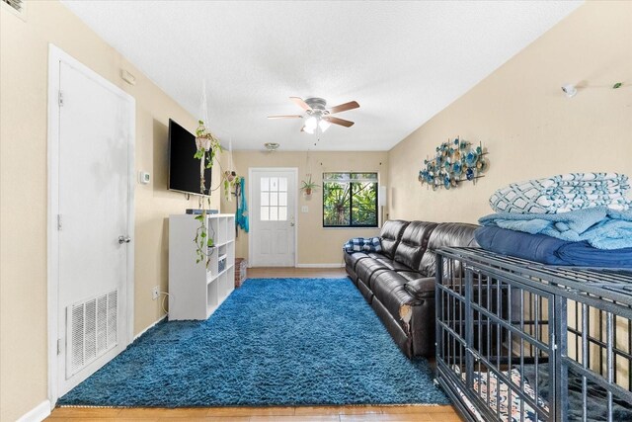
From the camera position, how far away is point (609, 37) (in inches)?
62.1

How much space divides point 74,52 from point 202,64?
85cm

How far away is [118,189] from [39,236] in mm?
744

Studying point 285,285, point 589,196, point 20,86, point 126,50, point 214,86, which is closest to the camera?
point 589,196

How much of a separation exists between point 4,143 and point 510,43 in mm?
3079

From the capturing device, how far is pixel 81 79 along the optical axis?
1916mm

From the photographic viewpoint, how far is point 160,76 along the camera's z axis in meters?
2.68

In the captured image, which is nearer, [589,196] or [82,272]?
[589,196]

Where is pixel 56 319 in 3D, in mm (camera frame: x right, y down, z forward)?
(-1505, 631, 1728)

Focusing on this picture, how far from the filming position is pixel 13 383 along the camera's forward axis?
1456 mm

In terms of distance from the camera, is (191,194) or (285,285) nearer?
(191,194)

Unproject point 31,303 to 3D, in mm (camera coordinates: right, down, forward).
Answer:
(-1501, 489, 1567)

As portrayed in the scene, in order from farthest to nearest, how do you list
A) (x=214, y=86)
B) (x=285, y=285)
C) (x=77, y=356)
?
1. (x=285, y=285)
2. (x=214, y=86)
3. (x=77, y=356)

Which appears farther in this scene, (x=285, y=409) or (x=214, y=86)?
(x=214, y=86)

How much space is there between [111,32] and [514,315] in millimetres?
3409

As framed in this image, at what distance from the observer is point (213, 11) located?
5.90ft

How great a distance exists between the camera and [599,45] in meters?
1.63

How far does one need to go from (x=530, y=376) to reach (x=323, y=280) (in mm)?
3189

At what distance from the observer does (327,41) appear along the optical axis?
2.09 meters

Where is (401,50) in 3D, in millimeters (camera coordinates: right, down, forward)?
(636, -1191, 2215)

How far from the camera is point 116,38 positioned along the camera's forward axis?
2.10 meters

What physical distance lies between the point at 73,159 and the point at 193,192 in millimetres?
1573

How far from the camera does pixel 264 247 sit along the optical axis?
5.85m
